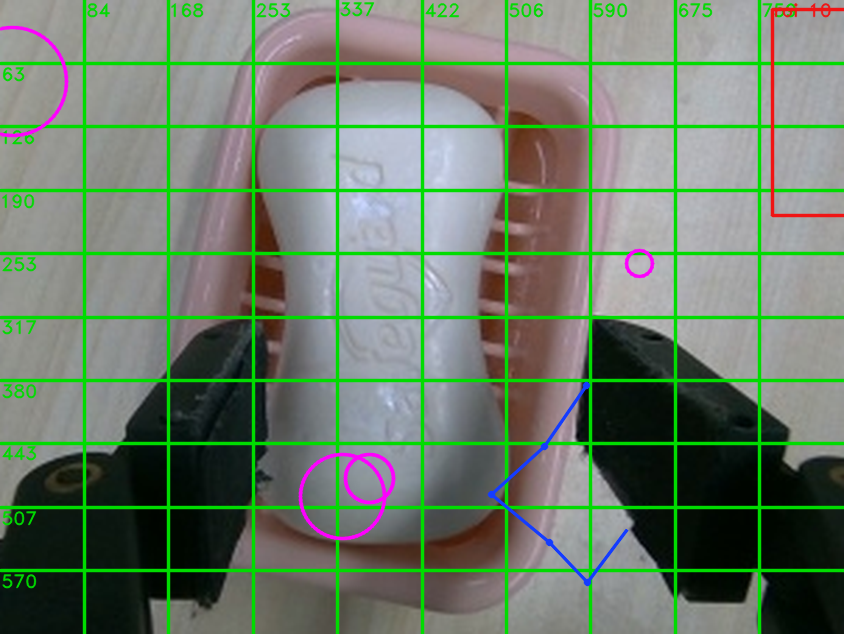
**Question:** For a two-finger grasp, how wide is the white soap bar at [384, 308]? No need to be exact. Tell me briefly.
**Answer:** About 4 centimetres.

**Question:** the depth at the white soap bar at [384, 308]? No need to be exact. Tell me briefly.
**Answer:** 11 centimetres or so.

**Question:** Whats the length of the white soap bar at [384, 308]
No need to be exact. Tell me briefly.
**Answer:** It comes to about 9 centimetres.

